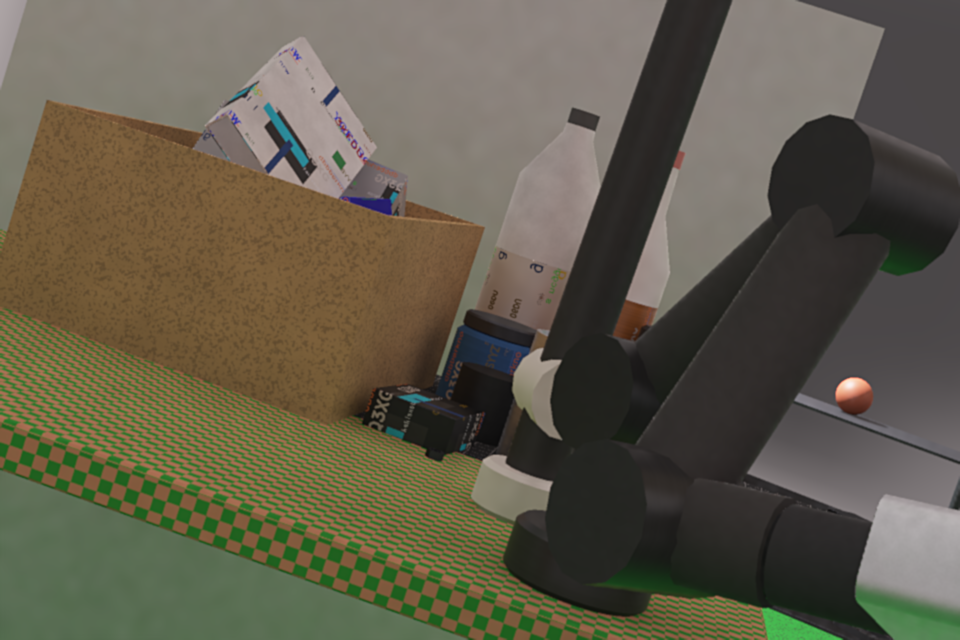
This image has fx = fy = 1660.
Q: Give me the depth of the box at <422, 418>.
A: 1.34 m
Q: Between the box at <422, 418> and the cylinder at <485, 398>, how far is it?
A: 0.12 m
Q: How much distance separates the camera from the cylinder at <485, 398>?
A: 1.44 m
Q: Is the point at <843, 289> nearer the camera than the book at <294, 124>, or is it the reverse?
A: The point at <843, 289>
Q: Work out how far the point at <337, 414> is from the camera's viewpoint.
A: 1.32 m
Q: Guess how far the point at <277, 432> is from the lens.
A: 1.21 m
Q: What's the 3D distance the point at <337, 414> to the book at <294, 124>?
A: 0.29 m
